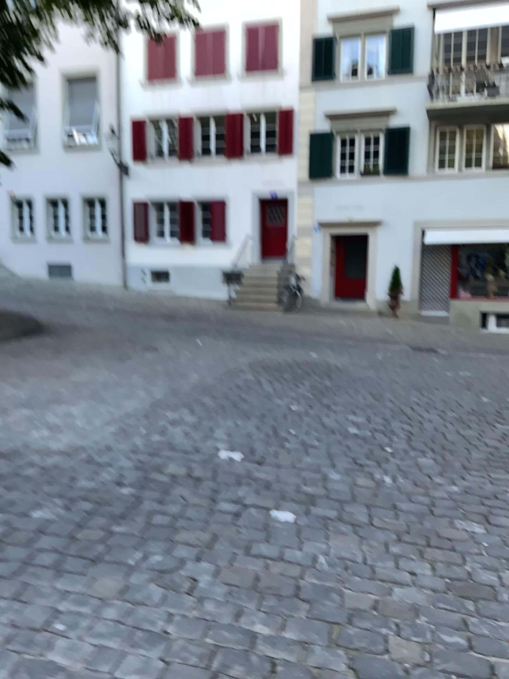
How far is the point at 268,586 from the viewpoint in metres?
2.25

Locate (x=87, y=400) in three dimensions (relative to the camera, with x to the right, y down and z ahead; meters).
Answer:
(-1.43, 0.59, 4.89)

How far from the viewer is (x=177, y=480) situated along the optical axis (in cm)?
329

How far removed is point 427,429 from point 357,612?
2768mm

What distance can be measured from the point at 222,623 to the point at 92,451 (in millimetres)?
1918

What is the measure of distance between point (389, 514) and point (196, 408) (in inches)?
89.7

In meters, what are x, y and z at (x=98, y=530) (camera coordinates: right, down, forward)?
(-0.72, 0.91, 2.62)

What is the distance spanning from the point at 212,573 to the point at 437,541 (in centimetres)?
114

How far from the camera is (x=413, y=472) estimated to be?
3.66m

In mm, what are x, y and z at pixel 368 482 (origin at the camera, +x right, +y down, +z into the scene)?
(692, 906, 3428)

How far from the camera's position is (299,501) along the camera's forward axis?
3086 millimetres

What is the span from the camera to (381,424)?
4781 millimetres

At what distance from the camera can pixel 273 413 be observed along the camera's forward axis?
16.2ft

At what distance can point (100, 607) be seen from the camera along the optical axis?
80.5 inches

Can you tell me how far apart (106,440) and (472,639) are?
2.62 meters

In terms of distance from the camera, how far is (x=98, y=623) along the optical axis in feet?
6.42

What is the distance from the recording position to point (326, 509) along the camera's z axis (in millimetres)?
3008
